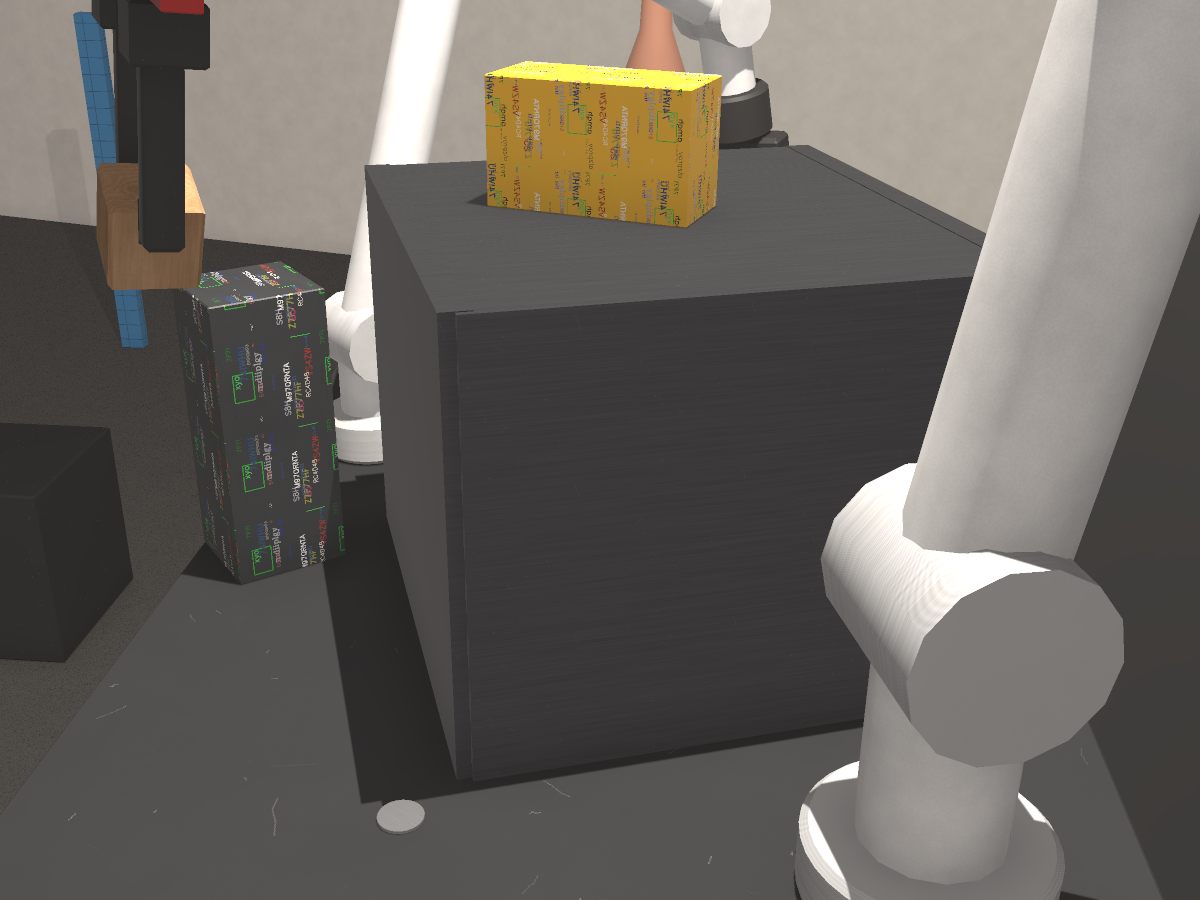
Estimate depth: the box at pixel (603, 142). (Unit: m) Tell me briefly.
It's roughly 0.722 m from the lens.
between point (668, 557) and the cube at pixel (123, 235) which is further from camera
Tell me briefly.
I think point (668, 557).
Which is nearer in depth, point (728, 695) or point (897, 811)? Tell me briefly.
Point (897, 811) is closest.
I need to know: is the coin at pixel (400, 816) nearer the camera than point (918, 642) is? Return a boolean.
false
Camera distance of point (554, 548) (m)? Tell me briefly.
It's about 0.648 m away.
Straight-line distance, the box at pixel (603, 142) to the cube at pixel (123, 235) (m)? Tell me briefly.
That's roughly 0.357 m.
